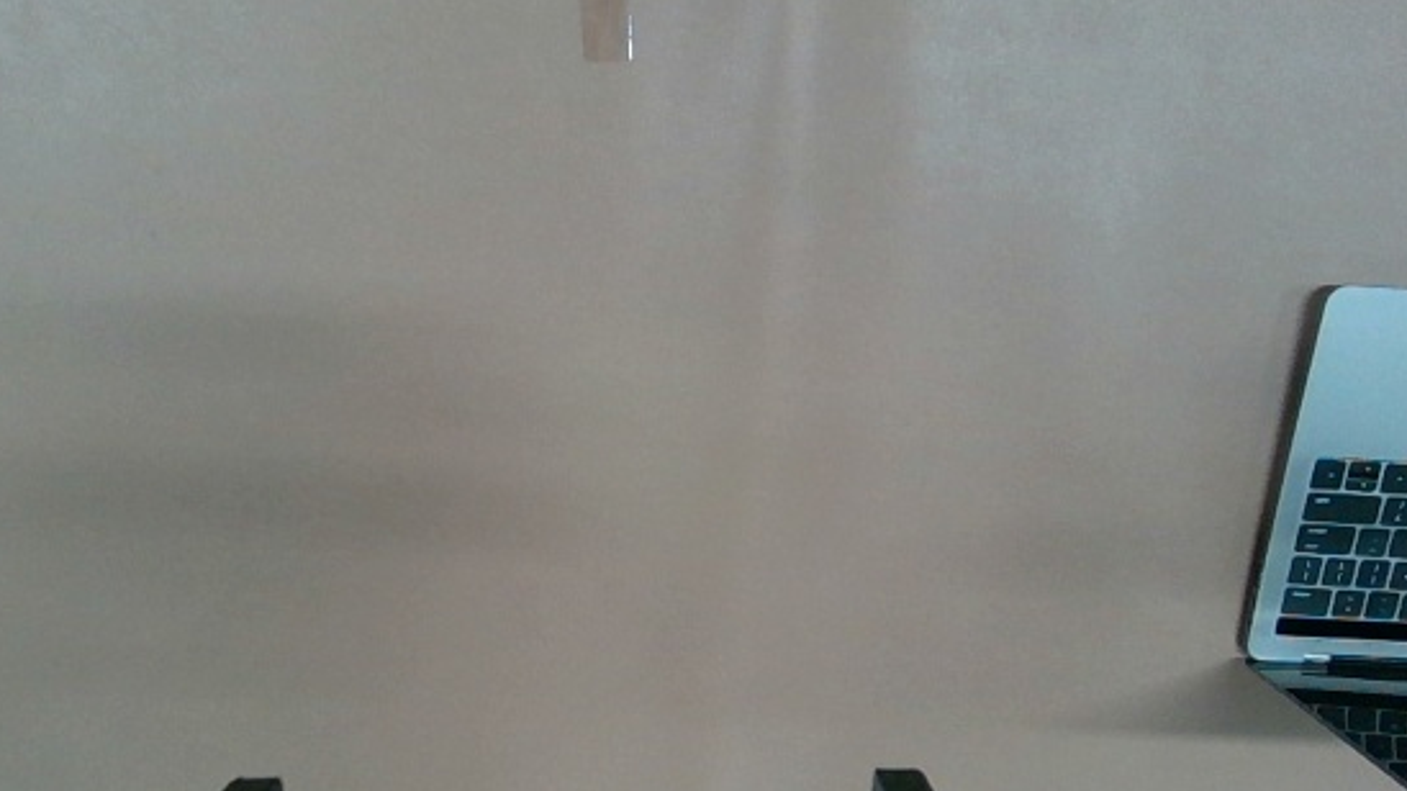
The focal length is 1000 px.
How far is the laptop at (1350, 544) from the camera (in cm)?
50.2
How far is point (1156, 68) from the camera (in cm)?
48.4
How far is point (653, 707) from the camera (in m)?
0.57
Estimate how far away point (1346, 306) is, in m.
0.51
